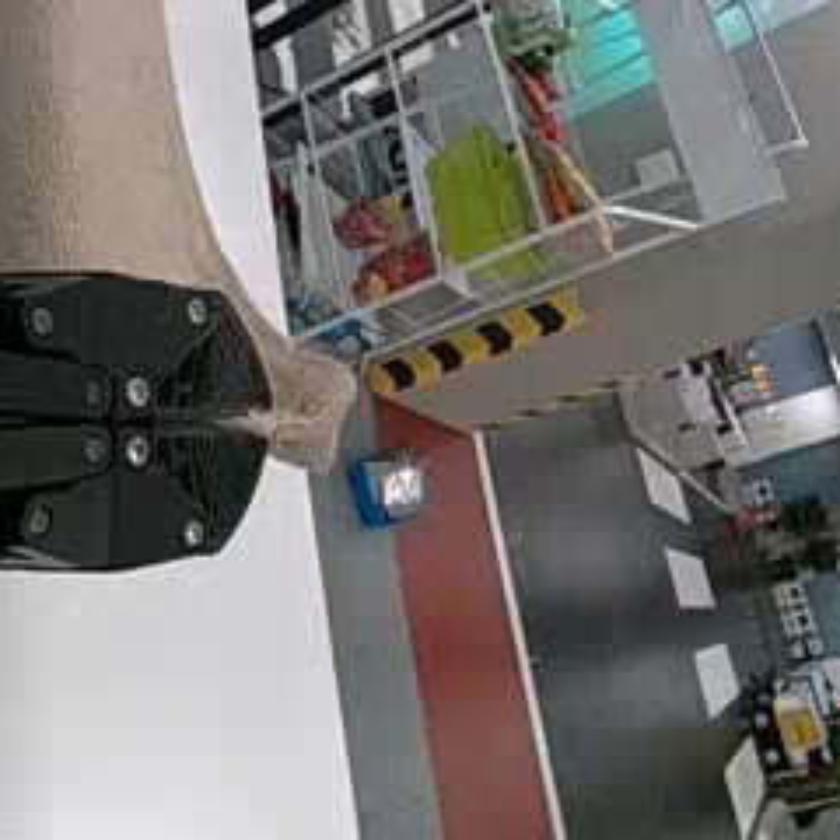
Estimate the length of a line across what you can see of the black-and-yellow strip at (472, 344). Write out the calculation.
Physical span ≈ 80.0 cm
Edge pixels: (369, 383), (576, 306)
Apparent span = √((576 − 369)² + (383 − 306)²) = 221 px
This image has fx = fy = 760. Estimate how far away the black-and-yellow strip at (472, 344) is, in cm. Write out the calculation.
Distance from the camera = focal length × physical span ÷ apparent span = 760 × 80.0 ÷ 221 = 275.1 cm
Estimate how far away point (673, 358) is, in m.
3.026
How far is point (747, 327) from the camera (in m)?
2.868
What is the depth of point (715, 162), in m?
1.900
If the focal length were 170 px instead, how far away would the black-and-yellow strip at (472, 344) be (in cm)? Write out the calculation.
Distance from the camera = focal length × physical span ÷ apparent span = 170 × 80.0 ÷ 221 = 61.5 cm
